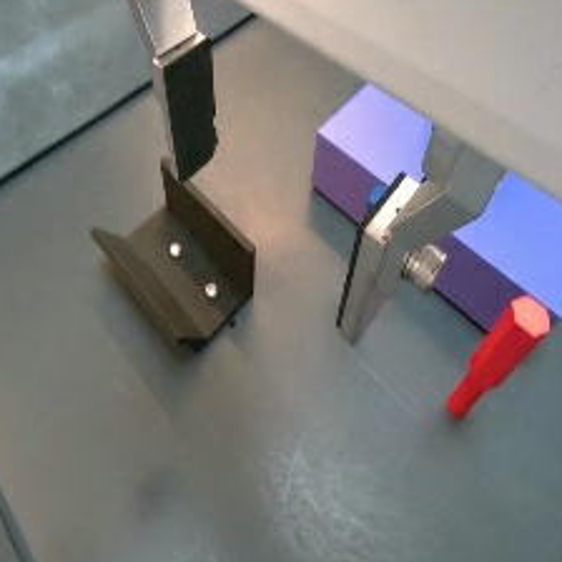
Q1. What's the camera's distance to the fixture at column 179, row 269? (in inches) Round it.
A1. 14 inches.

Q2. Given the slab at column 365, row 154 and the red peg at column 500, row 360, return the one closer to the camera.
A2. The red peg.

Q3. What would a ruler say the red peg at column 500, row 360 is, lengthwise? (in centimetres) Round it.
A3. 10 centimetres.

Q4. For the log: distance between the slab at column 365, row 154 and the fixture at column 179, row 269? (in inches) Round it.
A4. 7 inches.

